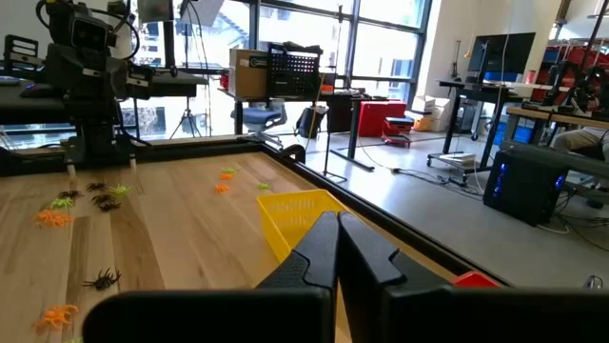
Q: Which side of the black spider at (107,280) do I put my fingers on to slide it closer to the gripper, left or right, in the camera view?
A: left
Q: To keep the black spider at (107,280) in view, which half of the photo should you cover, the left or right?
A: right
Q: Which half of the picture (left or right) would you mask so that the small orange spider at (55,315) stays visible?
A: right
